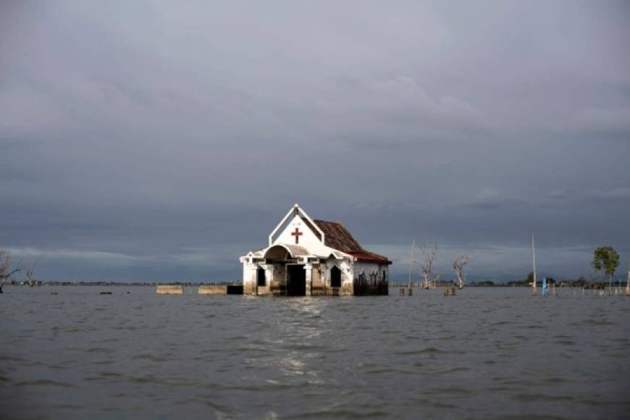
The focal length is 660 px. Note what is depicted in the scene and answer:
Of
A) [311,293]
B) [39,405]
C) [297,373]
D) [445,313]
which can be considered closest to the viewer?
[39,405]

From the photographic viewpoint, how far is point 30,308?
4997cm

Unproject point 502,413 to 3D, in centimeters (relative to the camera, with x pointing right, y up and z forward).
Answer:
(348, -377, 1234)

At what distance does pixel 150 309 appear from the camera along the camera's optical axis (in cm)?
4909

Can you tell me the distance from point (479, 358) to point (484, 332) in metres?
8.72

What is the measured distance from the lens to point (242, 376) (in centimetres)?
1619

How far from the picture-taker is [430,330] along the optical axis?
28781 mm

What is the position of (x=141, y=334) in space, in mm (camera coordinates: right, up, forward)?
(-6941, -4999, 26609)

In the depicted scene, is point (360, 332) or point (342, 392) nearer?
point (342, 392)

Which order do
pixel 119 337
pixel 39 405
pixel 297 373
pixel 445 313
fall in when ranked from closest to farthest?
pixel 39 405, pixel 297 373, pixel 119 337, pixel 445 313

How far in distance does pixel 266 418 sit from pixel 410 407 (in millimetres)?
2872

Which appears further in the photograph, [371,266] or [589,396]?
[371,266]

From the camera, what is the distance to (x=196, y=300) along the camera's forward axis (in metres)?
64.4

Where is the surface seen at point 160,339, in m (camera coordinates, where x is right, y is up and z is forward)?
(-5.70, -4.79, 24.50)

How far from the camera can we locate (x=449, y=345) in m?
22.8

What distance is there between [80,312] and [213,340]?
80.5 ft

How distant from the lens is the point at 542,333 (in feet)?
90.2

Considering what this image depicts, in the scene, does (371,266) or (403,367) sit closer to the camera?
(403,367)

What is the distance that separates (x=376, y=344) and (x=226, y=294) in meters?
58.2

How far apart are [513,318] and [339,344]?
18.0 m

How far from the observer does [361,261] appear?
66.1m

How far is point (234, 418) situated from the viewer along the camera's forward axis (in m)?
12.0

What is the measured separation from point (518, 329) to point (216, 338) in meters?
13.5
